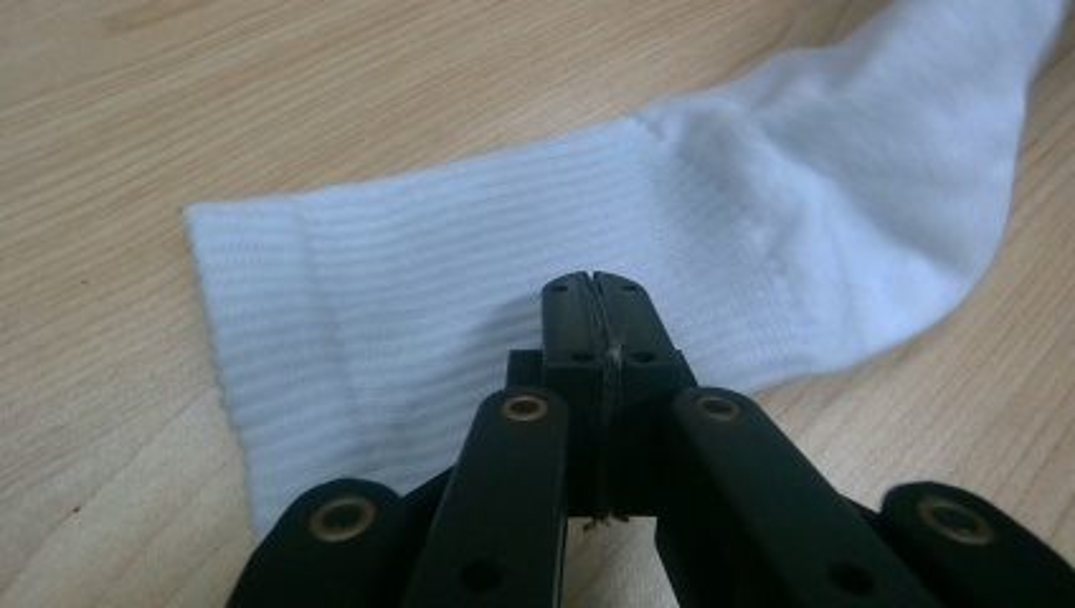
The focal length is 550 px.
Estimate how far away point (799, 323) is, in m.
0.115
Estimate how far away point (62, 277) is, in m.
0.110
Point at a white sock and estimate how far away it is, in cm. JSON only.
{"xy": [508, 292], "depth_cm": 11.7}
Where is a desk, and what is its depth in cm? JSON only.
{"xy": [191, 102], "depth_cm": 12.8}
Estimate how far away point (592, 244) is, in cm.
12.3
